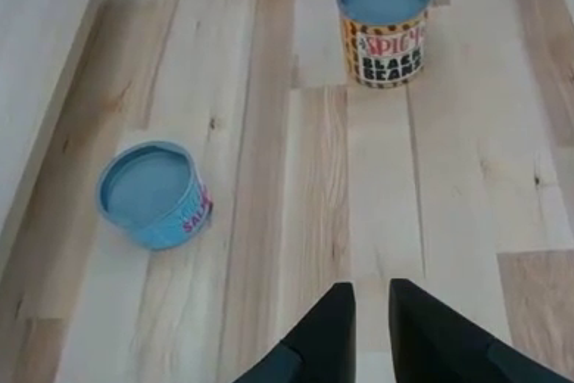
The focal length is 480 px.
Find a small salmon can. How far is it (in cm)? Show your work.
Location: (155, 201)
Edge pixels: (129, 149), (174, 246)
Span in pixels = √((174 - 129)² + (246 - 149)²) = 107 px
Real span ≈ 7.3 cm
Distance from the camera = focal length × real span / span in pixels = 480 × 7.3 / 107 = 32.7 cm
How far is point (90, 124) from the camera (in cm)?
38.0
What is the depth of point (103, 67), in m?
0.412
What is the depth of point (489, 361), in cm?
6.7
